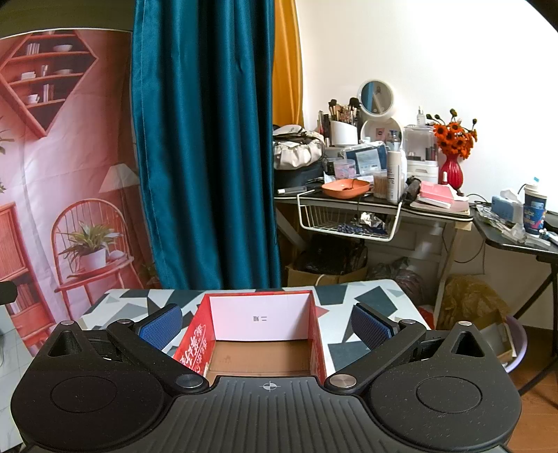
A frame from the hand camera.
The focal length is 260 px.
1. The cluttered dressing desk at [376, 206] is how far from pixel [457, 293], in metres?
0.656
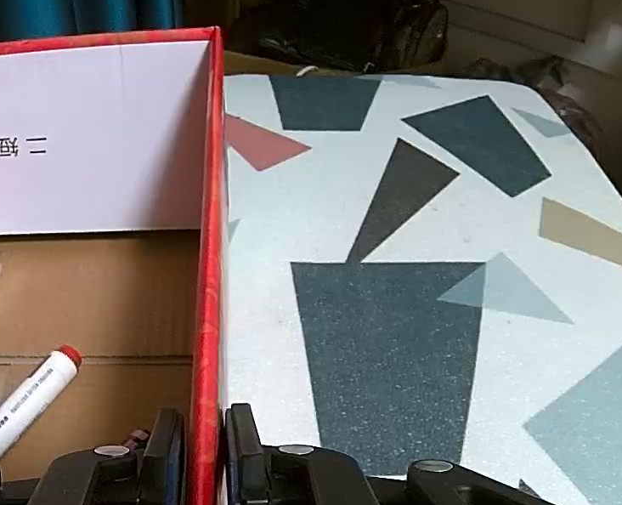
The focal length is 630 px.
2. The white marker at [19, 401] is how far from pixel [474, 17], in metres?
1.021
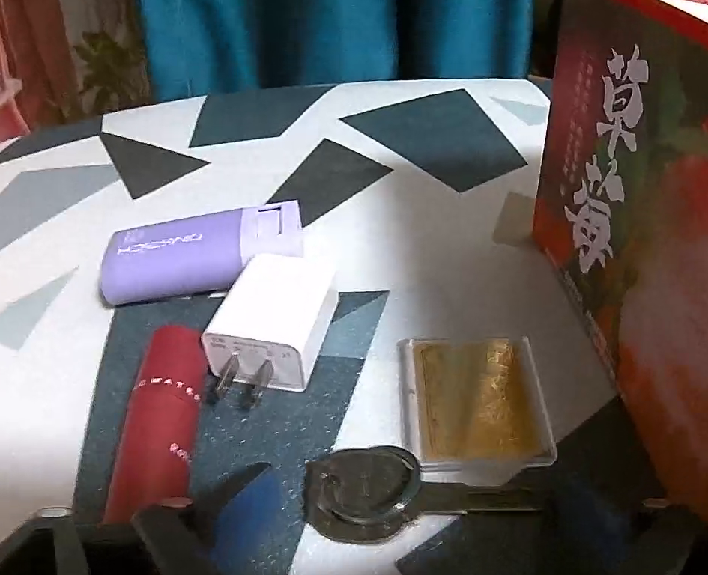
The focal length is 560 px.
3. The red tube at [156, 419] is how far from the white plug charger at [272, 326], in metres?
0.048
